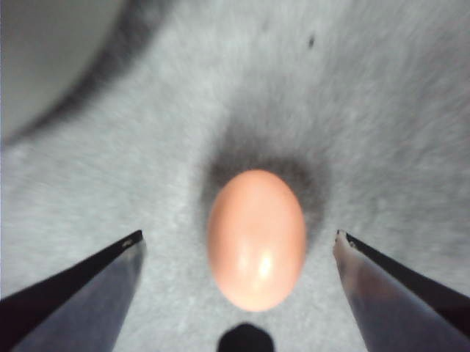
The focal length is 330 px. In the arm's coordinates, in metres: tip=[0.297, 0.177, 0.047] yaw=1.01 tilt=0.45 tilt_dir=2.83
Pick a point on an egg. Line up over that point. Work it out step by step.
Egg: at (256, 239)
Spot straight below the gripper: (240, 238)
Error right in the image ~ 0.007 m
Error up in the image ~ 0.001 m
Image right, in the arm's axes = (cos(yaw), sin(yaw)) = (cos(1.01), sin(1.01)) = (0.532, 0.847)
Image up, in the arm's axes = (-sin(yaw), cos(yaw)) = (-0.847, 0.532)
Move = error right * image right + error up * image up = 0.007 * (0.532, 0.847) + 0.001 * (-0.847, 0.532) = (0.003, 0.006) m
Target = tip + move = (0.297, 0.177) + (0.003, 0.006) = (0.300, 0.183) m
Distance to move = sqrt(0.003**2 + 0.006**2) = 0.007 m
Lined up already (within 0.02 m)? 0.007 < 0.02, so yes
